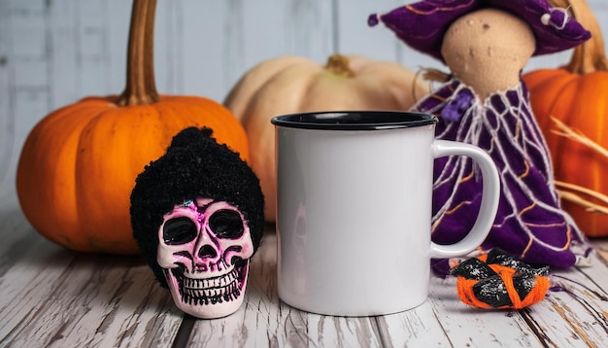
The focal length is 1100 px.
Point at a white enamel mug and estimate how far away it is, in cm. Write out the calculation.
Location: (364, 210)
Endpoints: (325, 313), (399, 113)
Apparent size = √((399 − 325)² + (313 − 113)²) = 213 px
True size ≈ 10.2 cm
Distance = focal length × true size / apparent size = 1100 × 10.2 / 213 = 52.7 cm
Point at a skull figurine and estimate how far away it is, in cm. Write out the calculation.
Location: (198, 223)
Endpoints: (190, 127), (210, 318)
Apparent size = √((210 − 190)² + (318 − 127)²) = 192 px
True size ≈ 9.2 cm
Distance = focal length × true size / apparent size = 1100 × 9.2 / 192 = 52.7 cm
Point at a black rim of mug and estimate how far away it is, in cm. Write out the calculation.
Location: (354, 120)
Endpoints: (272, 121), (435, 120)
Apparent size = √((435 − 272)² + (121 − 120)²) = 163 px
True size ≈ 8.3 cm
Distance = focal length × true size / apparent size = 1100 × 8.3 / 163 = 56.0 cm
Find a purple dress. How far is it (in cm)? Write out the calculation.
Location: (518, 175)
Endpoints: (446, 84), (555, 266)
Apparent size = √((555 − 446)² + (266 − 84)²) = 212 px
True size ≈ 12.0 cm
Distance = focal length × true size / apparent size = 1100 × 12.0 / 212 = 62.3 cm
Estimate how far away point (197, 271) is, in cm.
52.0
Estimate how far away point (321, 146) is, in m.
0.514
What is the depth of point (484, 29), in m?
0.615
